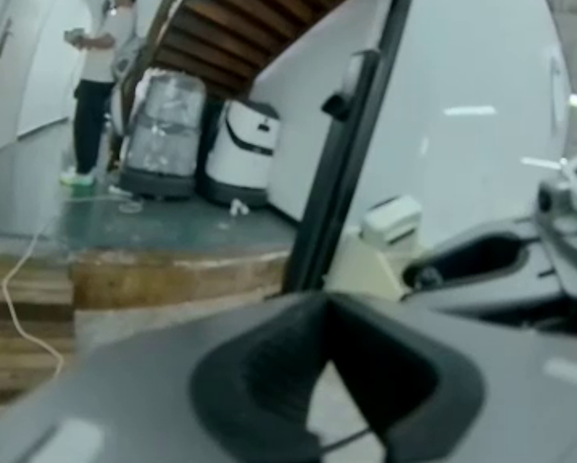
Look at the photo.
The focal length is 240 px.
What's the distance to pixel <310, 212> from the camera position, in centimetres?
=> 22.9 centimetres
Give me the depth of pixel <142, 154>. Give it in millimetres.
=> 1855 millimetres
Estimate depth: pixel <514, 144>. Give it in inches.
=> 12.7 inches
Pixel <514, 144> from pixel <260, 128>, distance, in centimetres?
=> 209.7 centimetres
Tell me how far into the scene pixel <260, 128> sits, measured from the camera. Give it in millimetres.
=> 2124 millimetres
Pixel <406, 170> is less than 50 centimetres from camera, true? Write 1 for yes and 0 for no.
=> 1
